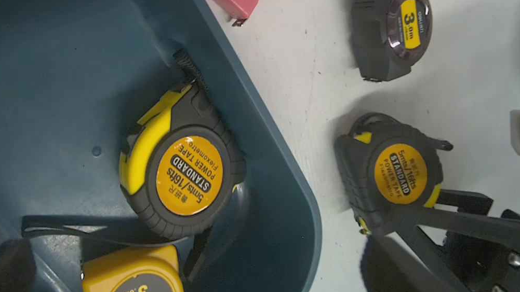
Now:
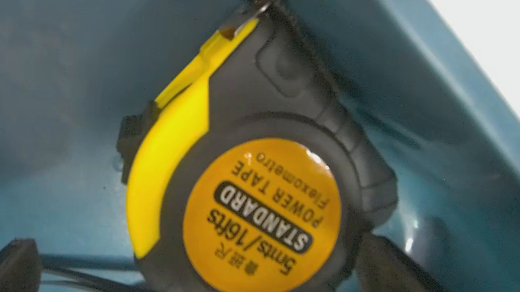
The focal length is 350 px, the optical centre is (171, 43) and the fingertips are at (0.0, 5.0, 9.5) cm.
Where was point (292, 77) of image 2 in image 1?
[204, 110]
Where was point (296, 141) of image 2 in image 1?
[205, 138]
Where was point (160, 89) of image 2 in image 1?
[138, 118]
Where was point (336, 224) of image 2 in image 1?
[220, 178]
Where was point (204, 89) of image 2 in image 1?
[169, 113]
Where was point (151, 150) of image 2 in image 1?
[144, 139]
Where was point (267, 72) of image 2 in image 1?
[194, 107]
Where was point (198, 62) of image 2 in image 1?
[160, 104]
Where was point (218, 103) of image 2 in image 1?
[174, 119]
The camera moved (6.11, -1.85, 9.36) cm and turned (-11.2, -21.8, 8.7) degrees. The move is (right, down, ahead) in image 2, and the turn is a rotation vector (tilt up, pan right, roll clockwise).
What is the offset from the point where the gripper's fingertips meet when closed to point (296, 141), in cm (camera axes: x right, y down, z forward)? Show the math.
Same point in image 1: (205, 138)
Lens distortion: small
With the camera's turn undone = (205, 138) rotated by (11.2, 21.8, -8.7) degrees = (359, 56)
Shift in y = 56 − 141 = -85 px
Pixels from centre = 56 − 43 = 13 px
Depth = (focal length × move down − pixels from centre × move ahead) / shift = (350 × (-1.85) − 13 × 9.36) / (-85) = (-647.5 − 121.68) / (-85) = -769.18 / (-85) = 9.0 cm
Right of the camera = (x − centre x) × depth / focal length = (296 − 171) × 9.0 / 350 = 3.2 cm
Down from the camera = (y − centre y) × depth / focal length = (141 − 43) × 9.0 / 350 = 2.5 cm
Offset = (right, down, depth) − fingertips = (3.2, 2.5, 9.0) − (0.0, 5.0, 9.5) = (3.2, -2.5, -0.5) cm
Between the fingers? no
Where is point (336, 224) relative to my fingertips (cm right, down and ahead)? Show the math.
Same point in image 1: (220, 178)
Lens distortion: small
With the camera's turn undone = (220, 178) rotated by (11.2, 21.8, -8.7) degrees = (381, 97)
Shift in y = 97 − 224 = -127 px
Pixels from centre = 97 − 43 = 54 px
Depth = (focal length × move down − pixels from centre × move ahead) / shift = (350 × (-1.85) − 54 × 9.36) / (-127) = (-647.5 − 505.44) / (-127) = -1152.94 / (-127) = 9.1 cm
Right of the camera ≈ 4.2 cm
Down from the camera ≈ 4.4 cm
Offset = (right, down, depth) − fingertips = (4.2, 4.4, 9.1) − (0.0, 5.0, 9.5) = (4.2, -0.6, -0.4) cm
Between the fingers? maybe
